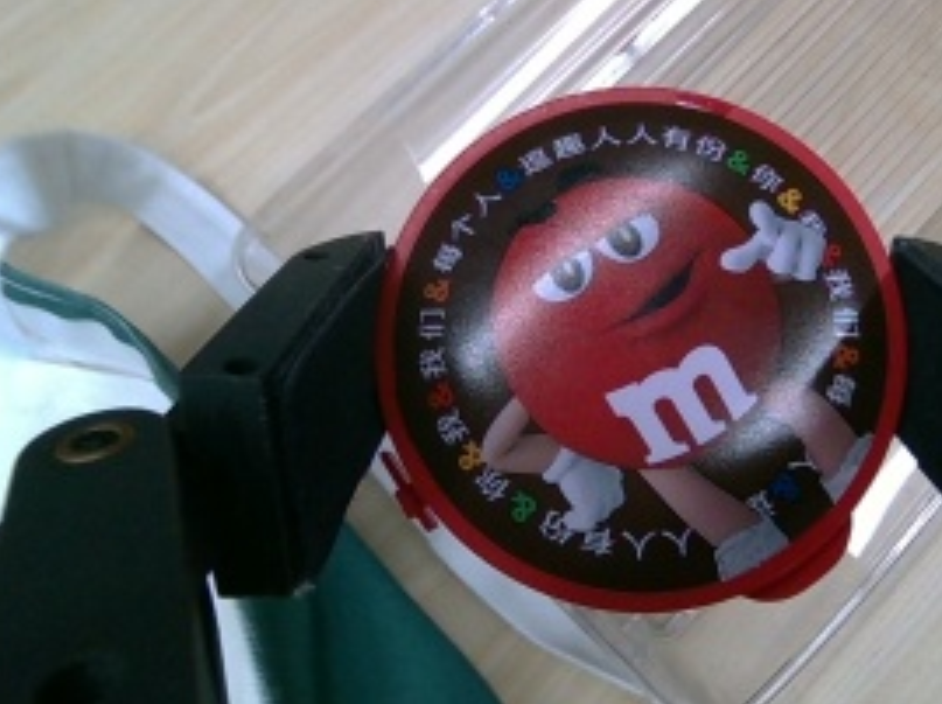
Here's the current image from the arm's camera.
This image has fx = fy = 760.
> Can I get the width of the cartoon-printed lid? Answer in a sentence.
Width-wise, the cartoon-printed lid comes in at 2.3 inches.
